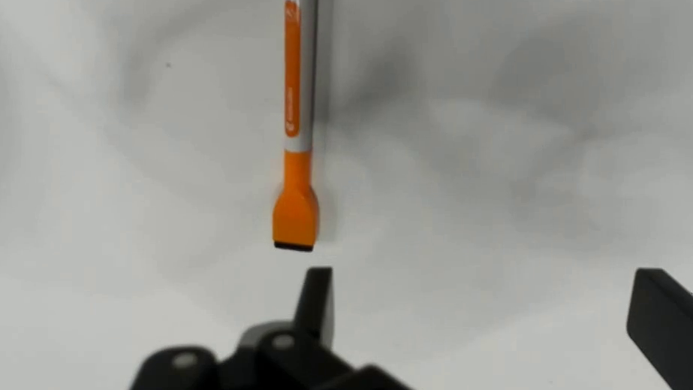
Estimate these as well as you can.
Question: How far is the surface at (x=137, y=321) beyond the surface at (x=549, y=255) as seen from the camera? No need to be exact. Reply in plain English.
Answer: It's 5 centimetres deeper.

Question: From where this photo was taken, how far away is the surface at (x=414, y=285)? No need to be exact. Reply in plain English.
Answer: Looks like 25 centimetres.

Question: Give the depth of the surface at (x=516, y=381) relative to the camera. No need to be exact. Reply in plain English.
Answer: 27 centimetres.

